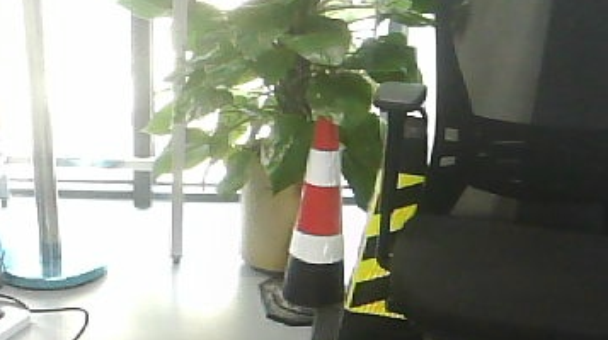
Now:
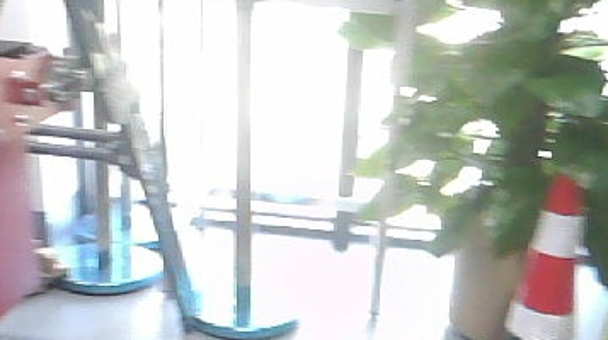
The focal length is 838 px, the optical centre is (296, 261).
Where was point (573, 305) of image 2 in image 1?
[339, 226]
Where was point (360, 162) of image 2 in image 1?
[151, 118]
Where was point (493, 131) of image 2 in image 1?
[268, 88]
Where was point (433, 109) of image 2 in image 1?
[210, 66]
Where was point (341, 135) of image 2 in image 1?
[132, 99]
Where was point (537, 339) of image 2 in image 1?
[314, 258]
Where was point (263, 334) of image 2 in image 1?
[72, 281]
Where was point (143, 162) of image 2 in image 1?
out of view
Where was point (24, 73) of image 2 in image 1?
out of view
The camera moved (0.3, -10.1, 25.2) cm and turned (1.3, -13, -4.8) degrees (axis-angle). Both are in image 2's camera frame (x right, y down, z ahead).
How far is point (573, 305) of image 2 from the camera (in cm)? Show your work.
Same point in image 1: (339, 226)
Lens distortion: small
With the camera's turn undone = (339, 226) rotated by (-1.3, 13, 4.8) degrees = (537, 256)
Shift in y = 256 - 305 = -49 px
Pixels from centre = 256 - 261 = -5 px
Depth = (focal length * move down - pixels from centre * move ahead) / shift = (838 * (-10.1) - (-5) * 25.2) / (-49) = (-8463.8 - (-126)) / (-49) = -8337.8 / (-49) = 170.2 cm
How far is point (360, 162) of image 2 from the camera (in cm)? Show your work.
Same point in image 1: (151, 118)
Lens distortion: small
With the camera's turn undone = (151, 118) rotated by (-1.3, 13, 4.8) degrees = (354, 136)
Shift in y = 136 - 162 = -26 px
Pixels from centre = 136 - 261 = -125 px
Depth = (focal length * move down - pixels from centre * move ahead) / shift = (838 * (-10.1) - (-125) * 25.2) / (-26) = (-8463.8 - (-3150)) / (-26) = -5313.8 / (-26) = 204.4 cm
